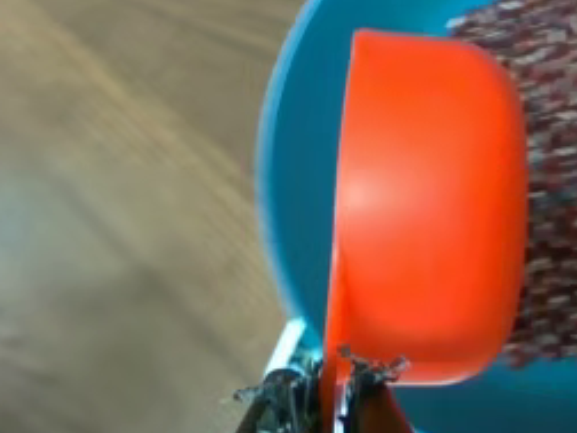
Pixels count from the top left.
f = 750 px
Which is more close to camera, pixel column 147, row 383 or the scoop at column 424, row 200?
Looks like the scoop at column 424, row 200.
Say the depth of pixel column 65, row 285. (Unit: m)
0.435 m or so.
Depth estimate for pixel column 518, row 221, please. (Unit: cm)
Roughly 11.8 cm.
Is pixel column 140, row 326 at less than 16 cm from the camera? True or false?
False
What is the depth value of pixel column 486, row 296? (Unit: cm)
I'd say 11.6 cm.
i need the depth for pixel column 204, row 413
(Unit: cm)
It's about 37.2 cm away.
